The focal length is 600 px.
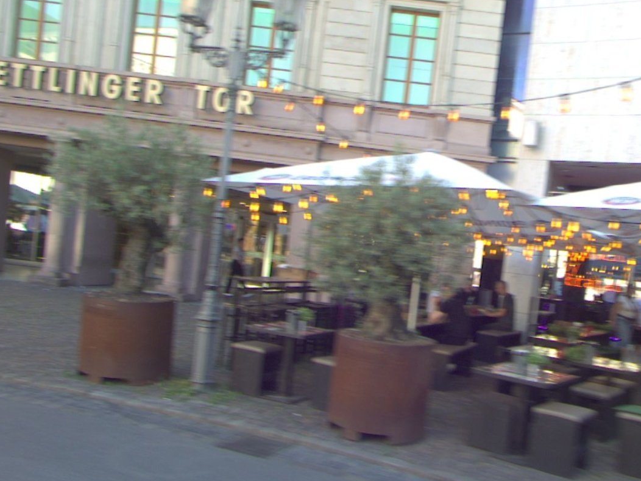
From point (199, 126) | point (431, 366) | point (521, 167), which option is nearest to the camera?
point (431, 366)

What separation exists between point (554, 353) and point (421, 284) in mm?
2494

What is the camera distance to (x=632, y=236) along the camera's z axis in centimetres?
790

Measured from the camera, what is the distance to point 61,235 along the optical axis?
1541 cm

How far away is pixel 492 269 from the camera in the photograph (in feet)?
62.7

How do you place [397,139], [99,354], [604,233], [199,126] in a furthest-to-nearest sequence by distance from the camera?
[199,126] → [604,233] → [99,354] → [397,139]

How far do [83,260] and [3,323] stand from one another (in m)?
6.22

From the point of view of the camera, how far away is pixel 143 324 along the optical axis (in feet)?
22.2

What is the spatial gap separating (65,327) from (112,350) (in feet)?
12.0

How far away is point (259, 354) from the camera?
6638 mm

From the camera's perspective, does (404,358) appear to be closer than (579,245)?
Yes

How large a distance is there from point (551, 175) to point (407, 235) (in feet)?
33.6

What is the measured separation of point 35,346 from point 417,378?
17.8ft

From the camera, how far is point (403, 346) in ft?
17.2

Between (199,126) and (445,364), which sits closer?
(445,364)

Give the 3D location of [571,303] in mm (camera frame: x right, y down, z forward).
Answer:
(8040, 1892, 18173)

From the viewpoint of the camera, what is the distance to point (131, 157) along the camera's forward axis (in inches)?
265

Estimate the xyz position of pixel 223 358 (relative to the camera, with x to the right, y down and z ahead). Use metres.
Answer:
(-1.31, 1.59, 8.61)

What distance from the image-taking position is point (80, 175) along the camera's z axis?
257 inches

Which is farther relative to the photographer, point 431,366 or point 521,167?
point 521,167

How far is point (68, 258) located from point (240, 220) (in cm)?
710

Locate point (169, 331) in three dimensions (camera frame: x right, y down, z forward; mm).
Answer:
(-1650, 993, 7069)

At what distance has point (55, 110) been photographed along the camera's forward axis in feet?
50.5
